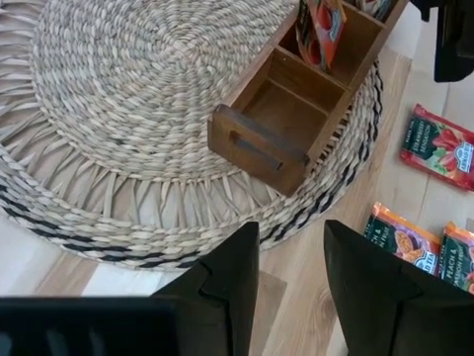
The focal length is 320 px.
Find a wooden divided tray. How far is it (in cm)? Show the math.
Pixel: (275, 120)
Endpoints: (264, 47), (351, 101)
Size in the image = √((351 − 264)² + (101 − 47)²) = 102 px
Physical size ≈ 7.7 cm
Distance from the camera = focal length × physical size / size in the image = 320 × 7.7 / 102 = 24.2 cm
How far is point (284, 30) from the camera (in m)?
0.249
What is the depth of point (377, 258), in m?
0.076
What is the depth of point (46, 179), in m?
0.232
